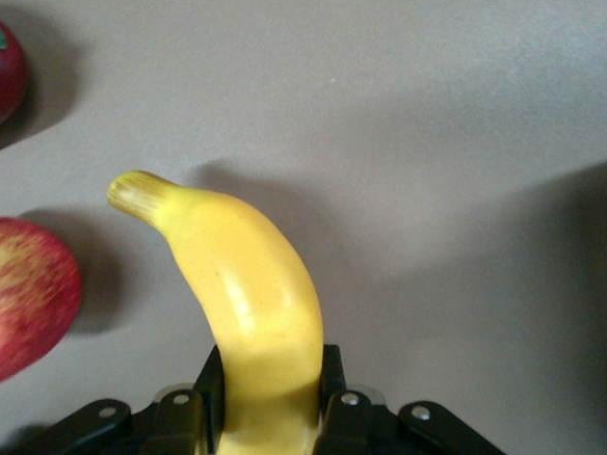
The smooth yellow banana at pixel (251, 298) has a depth from the camera of 133 mm.
The camera's distance to pixel (521, 81) is greater than its distance to pixel (281, 423) by 34 mm.
The depth of pixel (181, 442) is 90 mm.
The distance from the camera to pixel (503, 287) is 183 mm.
From the viewpoint of this photo, pixel (428, 224) is 183 mm away.
